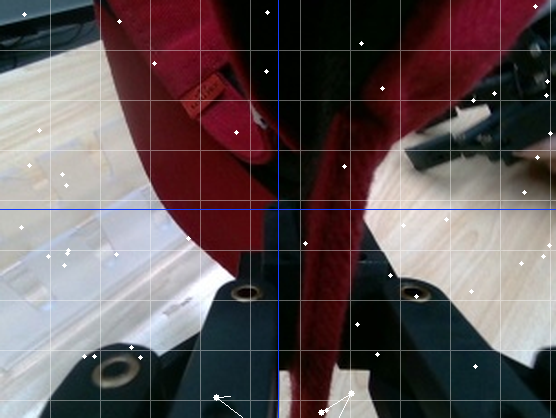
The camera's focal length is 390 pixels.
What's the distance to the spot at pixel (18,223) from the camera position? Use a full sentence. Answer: The scene depth at the spot at pixel (18,223) is 23.7 centimeters.
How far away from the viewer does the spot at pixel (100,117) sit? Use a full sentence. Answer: The spot at pixel (100,117) lies at roughly 37.0 centimeters from the camera.
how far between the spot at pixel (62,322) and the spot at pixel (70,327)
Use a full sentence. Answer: The spot at pixel (62,322) and the spot at pixel (70,327) are 0.7 centimeters apart.
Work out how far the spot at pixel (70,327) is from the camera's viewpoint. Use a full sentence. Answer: Measured from the camera, the spot at pixel (70,327) is 22.8 centimeters away.
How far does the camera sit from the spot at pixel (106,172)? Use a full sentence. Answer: From the viewpoint of this photo, the spot at pixel (106,172) is 27.1 centimeters away.
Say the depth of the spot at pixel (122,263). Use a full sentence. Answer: The distance between the camera and the spot at pixel (122,263) comes out to 23.5 centimeters.
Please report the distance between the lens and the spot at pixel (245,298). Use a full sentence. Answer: The distance between the lens and the spot at pixel (245,298) is 7.2 centimeters.
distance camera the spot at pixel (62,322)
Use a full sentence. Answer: The spot at pixel (62,322) lies at roughly 22.3 centimeters from the camera.
